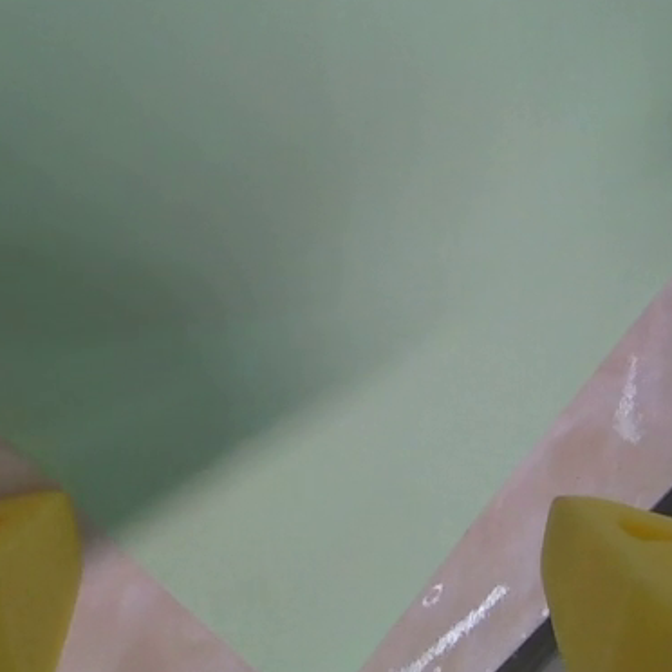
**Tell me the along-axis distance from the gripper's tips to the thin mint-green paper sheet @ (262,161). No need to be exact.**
Around 0.03 m to go.

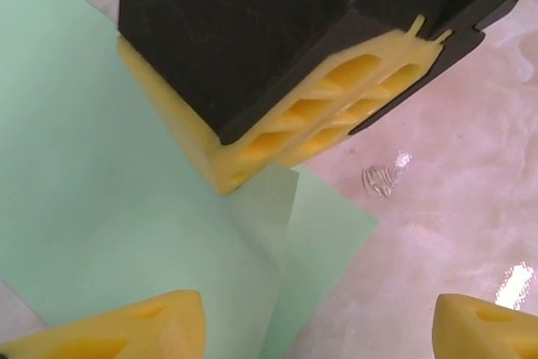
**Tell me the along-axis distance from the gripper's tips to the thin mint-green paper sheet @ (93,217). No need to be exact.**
Around 0.06 m to go.

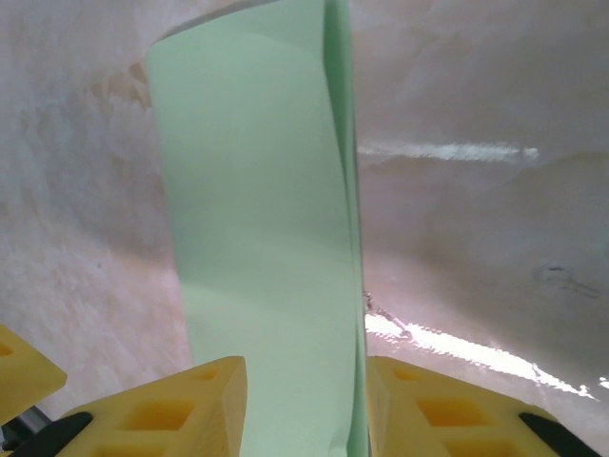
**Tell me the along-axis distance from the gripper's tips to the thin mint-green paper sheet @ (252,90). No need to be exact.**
Around 0.07 m to go.

